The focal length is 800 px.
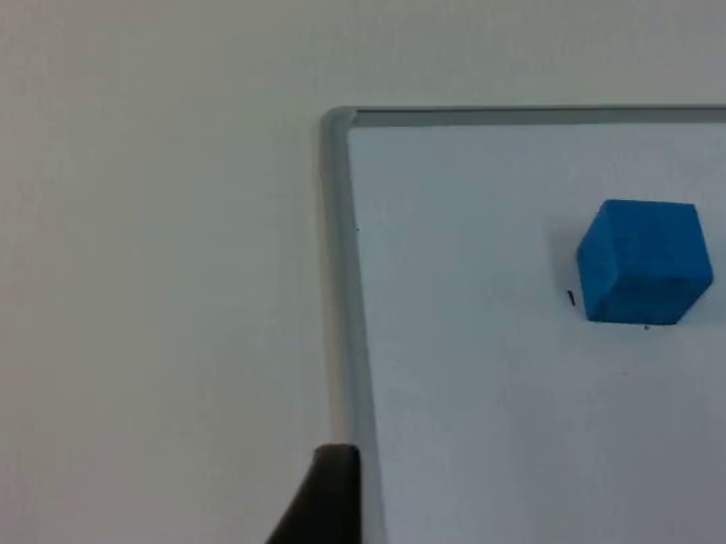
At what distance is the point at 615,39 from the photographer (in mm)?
596

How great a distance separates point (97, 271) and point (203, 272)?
2.23 inches

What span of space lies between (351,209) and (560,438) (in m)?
0.177

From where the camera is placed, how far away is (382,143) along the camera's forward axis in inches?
20.23

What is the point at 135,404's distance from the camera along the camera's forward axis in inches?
15.69

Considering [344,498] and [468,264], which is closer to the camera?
[344,498]

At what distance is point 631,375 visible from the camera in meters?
0.440

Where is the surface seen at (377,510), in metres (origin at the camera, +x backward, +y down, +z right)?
(-0.383, 0.114, 0.007)

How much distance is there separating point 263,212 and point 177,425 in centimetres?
14.0

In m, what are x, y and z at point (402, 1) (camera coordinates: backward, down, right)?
(-0.594, -0.198, 0.029)

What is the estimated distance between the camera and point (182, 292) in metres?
0.437

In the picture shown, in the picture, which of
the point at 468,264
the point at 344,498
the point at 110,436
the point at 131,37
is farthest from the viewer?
the point at 131,37

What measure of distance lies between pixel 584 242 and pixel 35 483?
12.39 inches

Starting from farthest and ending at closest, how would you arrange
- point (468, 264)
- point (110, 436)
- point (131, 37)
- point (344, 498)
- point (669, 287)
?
point (131, 37), point (468, 264), point (669, 287), point (110, 436), point (344, 498)

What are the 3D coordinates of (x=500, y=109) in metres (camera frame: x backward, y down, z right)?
(-0.537, -0.108, 0.091)

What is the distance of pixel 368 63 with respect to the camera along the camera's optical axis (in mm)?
554

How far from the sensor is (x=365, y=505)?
0.383 meters

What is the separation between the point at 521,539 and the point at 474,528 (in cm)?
2.3

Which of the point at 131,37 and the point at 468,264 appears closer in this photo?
the point at 468,264

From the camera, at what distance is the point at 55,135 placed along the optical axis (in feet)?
1.599

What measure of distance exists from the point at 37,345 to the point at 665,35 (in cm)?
48.5

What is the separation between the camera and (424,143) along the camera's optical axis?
1.698 ft

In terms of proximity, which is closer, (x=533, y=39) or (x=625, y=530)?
(x=625, y=530)
